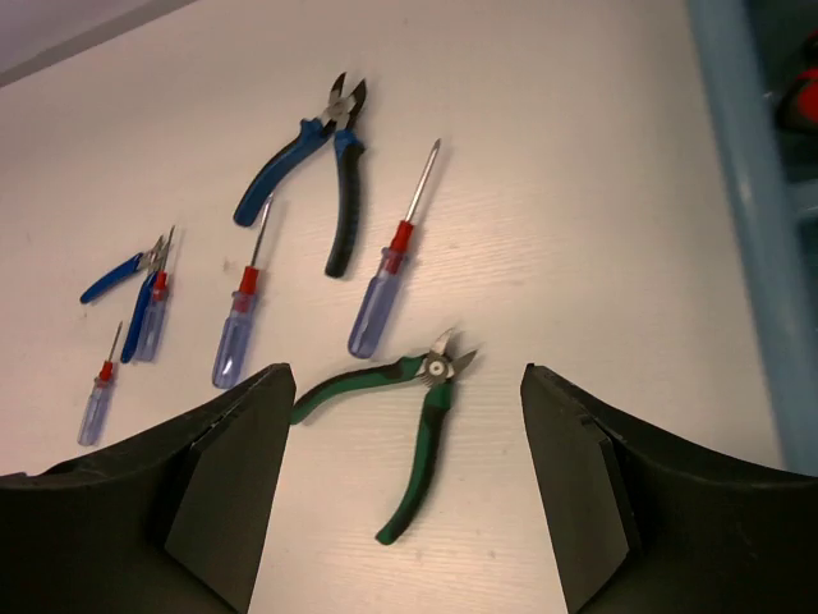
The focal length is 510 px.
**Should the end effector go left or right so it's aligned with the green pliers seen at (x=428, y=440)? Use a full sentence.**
For alignment with the green pliers seen at (x=428, y=440), the direction of travel is right.

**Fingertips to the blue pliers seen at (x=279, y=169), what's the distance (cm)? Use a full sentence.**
Distance from the claw tips to the blue pliers seen at (x=279, y=169) is estimated at 30.1 centimetres.

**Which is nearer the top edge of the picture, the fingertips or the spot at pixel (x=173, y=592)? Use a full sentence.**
The fingertips are closer to the top edge than the spot at pixel (x=173, y=592).

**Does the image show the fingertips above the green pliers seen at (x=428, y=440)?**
Yes.

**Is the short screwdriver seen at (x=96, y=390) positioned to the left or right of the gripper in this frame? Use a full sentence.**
The short screwdriver seen at (x=96, y=390) lies to the gripper's left.

